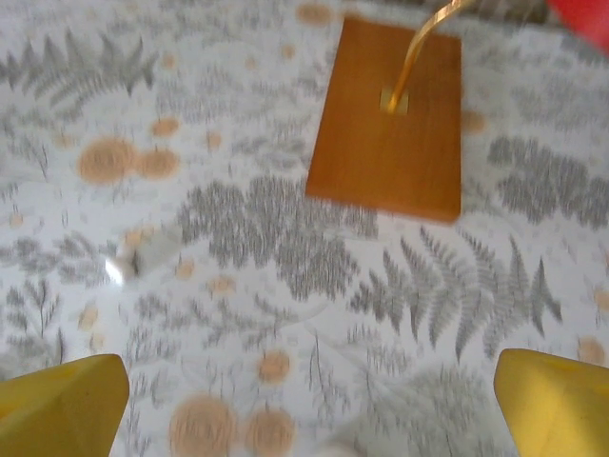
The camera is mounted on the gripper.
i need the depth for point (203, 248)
27.6 cm
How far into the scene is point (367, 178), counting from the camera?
29.4 cm
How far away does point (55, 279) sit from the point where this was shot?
25.8 cm
